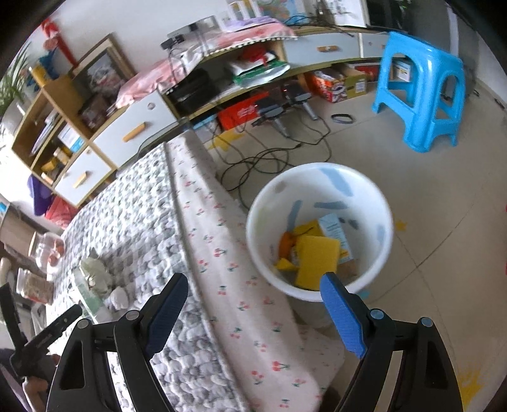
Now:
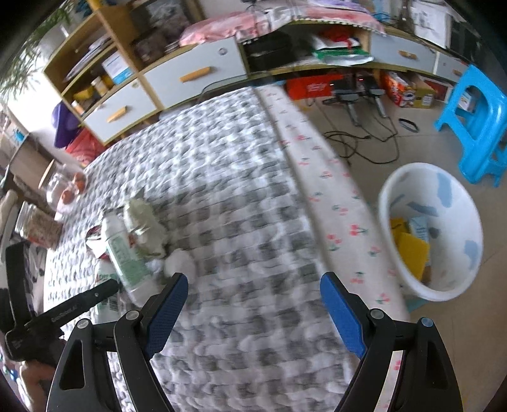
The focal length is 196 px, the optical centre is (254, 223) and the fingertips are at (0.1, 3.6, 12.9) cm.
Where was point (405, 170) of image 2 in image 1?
[278, 180]
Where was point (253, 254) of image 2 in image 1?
[154, 283]
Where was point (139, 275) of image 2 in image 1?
[96, 307]
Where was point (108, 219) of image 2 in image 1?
[74, 273]
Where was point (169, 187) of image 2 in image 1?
[112, 244]
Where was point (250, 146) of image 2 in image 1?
[154, 202]
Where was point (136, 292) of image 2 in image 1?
[96, 318]
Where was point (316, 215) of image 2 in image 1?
[191, 247]
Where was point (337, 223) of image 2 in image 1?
[205, 250]
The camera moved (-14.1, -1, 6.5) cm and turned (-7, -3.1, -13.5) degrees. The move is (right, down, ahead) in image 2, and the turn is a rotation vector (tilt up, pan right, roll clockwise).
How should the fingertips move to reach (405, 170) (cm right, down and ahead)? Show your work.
Same point in image 1: (278, 180)
Lens distortion: too large to triangulate
Depth by eye ~ 20.0 cm
Right of the camera ~ 20.5 cm
Down from the camera ~ -7.1 cm
Offset = (right, down, depth) - fingertips = (20.5, -7.1, 20.0) - (0.1, 3.6, 12.9) = (20.4, -10.7, 7.1) cm
Between the fingers? no
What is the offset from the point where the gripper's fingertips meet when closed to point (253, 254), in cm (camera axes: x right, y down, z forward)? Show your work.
Same point in image 1: (154, 283)
Lens distortion: too large to triangulate
Depth by eye ~ 19.4 cm
Right of the camera = (x - centre x) * depth / focal length = (253 - 254) * 19.4 / 196 = -0.1 cm
Down from the camera = (y - centre y) * depth / focal length = (254 - 223) * 19.4 / 196 = 3.1 cm
Offset = (right, down, depth) - fingertips = (-0.1, 3.1, 19.4) - (0.1, 3.6, 12.9) = (-0.2, -0.5, 6.5) cm
Between the fingers? no
